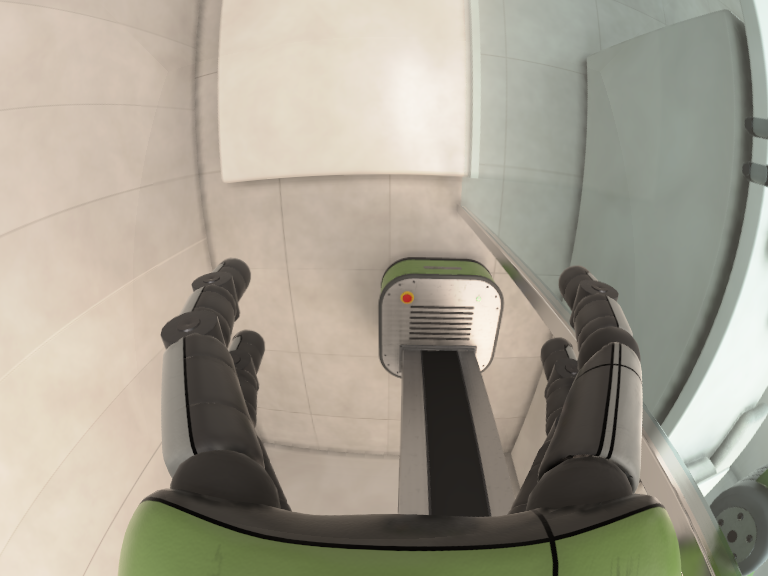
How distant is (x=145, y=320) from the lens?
923mm

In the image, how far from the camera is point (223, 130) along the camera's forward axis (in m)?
1.041

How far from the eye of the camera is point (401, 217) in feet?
4.090

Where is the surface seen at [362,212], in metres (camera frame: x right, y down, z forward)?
(-0.086, -0.300, 1.247)

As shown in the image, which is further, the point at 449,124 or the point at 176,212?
the point at 176,212

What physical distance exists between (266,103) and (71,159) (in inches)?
28.17

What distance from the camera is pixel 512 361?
1502 millimetres

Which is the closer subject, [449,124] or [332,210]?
[449,124]

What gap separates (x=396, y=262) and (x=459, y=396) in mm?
561

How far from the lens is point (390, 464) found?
178.2 cm

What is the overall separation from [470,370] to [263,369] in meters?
1.117

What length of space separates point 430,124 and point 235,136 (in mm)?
738

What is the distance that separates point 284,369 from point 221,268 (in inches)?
63.71

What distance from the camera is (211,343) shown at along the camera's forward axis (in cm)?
7.0

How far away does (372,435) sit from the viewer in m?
1.777

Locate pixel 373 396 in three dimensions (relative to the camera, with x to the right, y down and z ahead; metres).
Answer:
(-0.056, 0.578, 1.639)

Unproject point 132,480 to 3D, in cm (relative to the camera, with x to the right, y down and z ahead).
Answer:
(-87.9, 67.3, 72.7)

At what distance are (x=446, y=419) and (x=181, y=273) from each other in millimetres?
1146

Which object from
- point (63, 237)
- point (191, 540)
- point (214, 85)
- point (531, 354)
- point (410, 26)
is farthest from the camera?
point (531, 354)

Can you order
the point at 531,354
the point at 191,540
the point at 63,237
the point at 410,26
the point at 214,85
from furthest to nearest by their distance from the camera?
the point at 531,354
the point at 214,85
the point at 410,26
the point at 63,237
the point at 191,540

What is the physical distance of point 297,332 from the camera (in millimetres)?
1500

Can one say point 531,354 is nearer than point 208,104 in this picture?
No

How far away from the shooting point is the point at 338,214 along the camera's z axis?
125.6 centimetres
